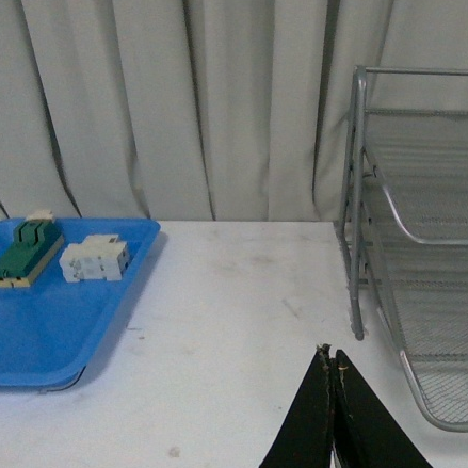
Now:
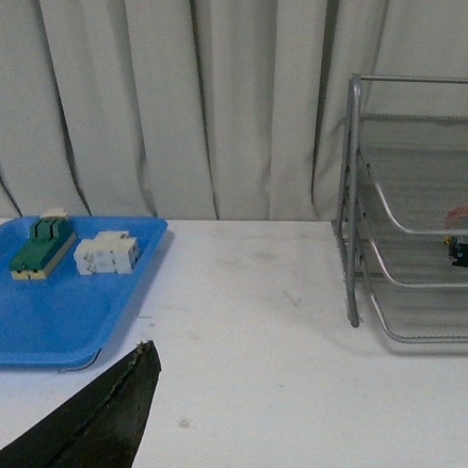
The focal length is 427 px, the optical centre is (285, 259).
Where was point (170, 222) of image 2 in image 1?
[163, 223]
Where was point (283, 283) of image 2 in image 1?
[282, 290]
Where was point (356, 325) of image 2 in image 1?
[361, 338]
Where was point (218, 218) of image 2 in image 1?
[213, 218]
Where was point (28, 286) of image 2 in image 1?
[11, 294]
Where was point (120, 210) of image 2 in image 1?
[112, 211]
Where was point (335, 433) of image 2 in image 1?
hidden
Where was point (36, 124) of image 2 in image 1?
[20, 121]
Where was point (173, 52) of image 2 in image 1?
[163, 43]
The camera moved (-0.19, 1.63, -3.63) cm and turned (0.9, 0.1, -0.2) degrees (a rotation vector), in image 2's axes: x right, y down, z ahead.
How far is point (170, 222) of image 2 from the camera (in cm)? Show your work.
Match in image 1: (163, 223)
Lens distortion: small
Corrected for the turn = (163, 223) rotated by (-0.9, -0.1, 0.2) degrees = (162, 229)
Disparity in x = 162 - 170 = -8 px, too small to triangulate
Depth ≈ 74.9 cm
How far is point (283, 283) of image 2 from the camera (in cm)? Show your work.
Match in image 1: (282, 290)
Lens distortion: small
Corrected for the turn = (282, 290) rotated by (-0.9, -0.1, 0.2) degrees = (281, 297)
Disparity in y = 297 - 283 = 14 px
Pixels from centre = 297 - 259 = 38 px
Depth = (focal length · move down - pixels from centre · move ahead) / disparity = (427 · 1.63 - 38 · (-3.63)) / 14 = (696.01 - (-137.94)) / 14 = 833.95 / 14 = 59.6 cm
